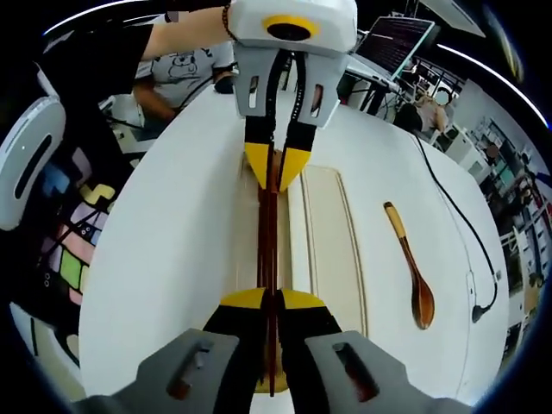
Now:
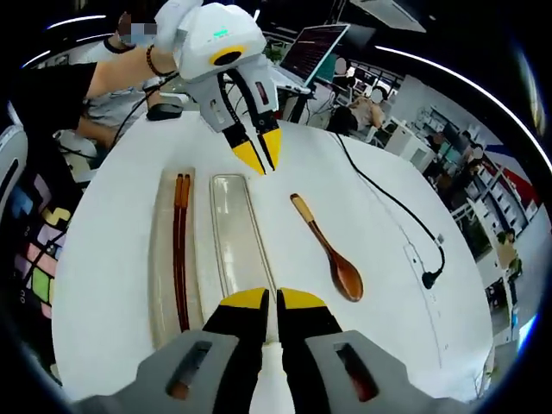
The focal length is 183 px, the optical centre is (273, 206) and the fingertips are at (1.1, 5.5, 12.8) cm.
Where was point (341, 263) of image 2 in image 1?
[422, 288]
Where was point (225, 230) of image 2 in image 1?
[320, 233]
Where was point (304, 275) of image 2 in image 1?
[390, 296]
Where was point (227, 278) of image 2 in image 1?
[318, 287]
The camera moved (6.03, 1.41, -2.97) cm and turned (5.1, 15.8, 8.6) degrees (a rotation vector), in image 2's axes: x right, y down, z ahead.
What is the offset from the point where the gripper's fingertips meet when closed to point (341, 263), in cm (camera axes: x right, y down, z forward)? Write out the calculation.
In image 1: (422, 288)
Lens distortion: too large to triangulate
Estimated depth ≈ 21.4 cm
Right of the camera ≈ 8.6 cm
Down from the camera ≈ 7.2 cm
From the fingertips = (right, down, depth) - fingertips = (8.6, 7.2, 21.4) - (1.1, 5.5, 12.8) = (7.5, 1.7, 8.6) cm
Between the fingers? no
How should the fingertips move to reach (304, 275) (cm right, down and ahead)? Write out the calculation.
In image 1: (390, 296)
Lens distortion: too large to triangulate
Estimated depth ≈ 20.1 cm
Right of the camera ≈ 3.7 cm
Down from the camera ≈ 8.1 cm
From the fingertips = (right, down, depth) - fingertips = (3.7, 8.1, 20.1) - (1.1, 5.5, 12.8) = (2.6, 2.6, 7.3) cm
Between the fingers? no
